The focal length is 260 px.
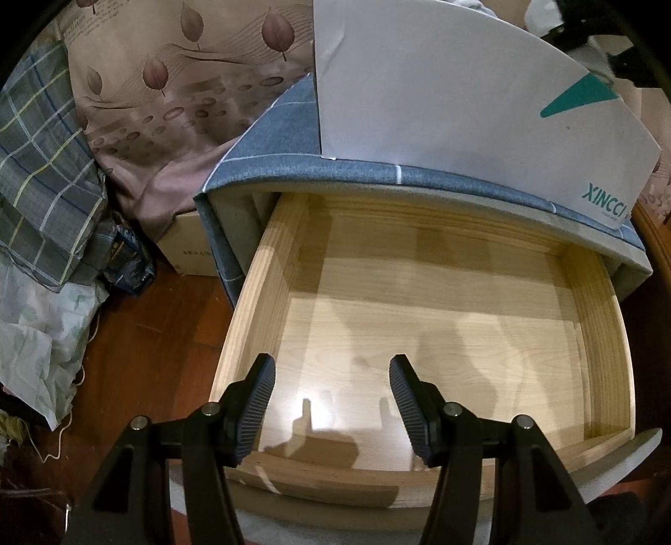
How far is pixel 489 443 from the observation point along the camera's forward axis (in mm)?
60

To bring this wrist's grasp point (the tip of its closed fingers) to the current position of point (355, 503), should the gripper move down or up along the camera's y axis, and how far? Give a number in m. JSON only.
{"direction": "down", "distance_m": 0.087}

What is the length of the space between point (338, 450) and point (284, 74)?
575mm

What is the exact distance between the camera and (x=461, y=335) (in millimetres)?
234

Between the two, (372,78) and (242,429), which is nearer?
(242,429)

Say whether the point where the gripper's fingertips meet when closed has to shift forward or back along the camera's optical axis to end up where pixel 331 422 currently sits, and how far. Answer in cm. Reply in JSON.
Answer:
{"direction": "forward", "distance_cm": 6.8}

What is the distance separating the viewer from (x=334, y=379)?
0.717 feet

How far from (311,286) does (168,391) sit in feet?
1.651

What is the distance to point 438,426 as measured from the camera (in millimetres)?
68

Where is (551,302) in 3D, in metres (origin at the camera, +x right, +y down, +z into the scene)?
(0.289, 0.018, 0.247)

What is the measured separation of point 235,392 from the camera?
8.5 centimetres

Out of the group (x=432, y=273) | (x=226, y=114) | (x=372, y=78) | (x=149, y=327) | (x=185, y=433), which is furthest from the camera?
(x=149, y=327)

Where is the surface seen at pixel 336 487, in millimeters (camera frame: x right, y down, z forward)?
(3, 112, 114)

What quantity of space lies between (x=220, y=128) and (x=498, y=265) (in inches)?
23.03

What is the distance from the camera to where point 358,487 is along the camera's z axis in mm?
114

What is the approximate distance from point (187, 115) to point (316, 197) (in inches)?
16.42

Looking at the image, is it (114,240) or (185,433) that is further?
(114,240)

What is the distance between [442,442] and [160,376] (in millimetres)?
670

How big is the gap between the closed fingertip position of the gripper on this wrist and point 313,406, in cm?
10.2

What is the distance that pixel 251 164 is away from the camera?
154 mm

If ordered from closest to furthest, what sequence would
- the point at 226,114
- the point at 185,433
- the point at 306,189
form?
1. the point at 185,433
2. the point at 306,189
3. the point at 226,114

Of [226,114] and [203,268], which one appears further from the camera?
[203,268]

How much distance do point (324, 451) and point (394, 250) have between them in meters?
0.224

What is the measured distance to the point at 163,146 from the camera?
18.05 inches

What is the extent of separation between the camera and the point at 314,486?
0.114m

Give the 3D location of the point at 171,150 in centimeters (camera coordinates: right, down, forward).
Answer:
(-39.3, -34.2, 47.7)

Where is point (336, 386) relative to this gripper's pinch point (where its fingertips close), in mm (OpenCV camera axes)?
(4, 51, 84)
